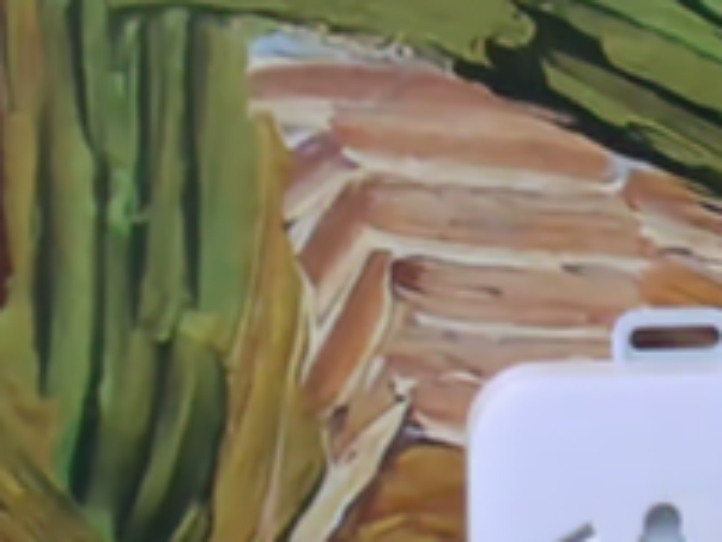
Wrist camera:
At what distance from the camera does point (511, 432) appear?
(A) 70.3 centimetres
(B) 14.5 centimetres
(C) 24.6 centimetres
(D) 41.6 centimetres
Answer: C
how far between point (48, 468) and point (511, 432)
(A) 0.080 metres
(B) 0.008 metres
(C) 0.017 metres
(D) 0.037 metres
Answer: A
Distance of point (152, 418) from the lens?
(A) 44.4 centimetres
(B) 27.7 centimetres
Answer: B
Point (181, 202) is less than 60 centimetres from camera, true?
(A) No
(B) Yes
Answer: B
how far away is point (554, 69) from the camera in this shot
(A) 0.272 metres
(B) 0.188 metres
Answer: A
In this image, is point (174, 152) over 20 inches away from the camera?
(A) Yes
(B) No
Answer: B
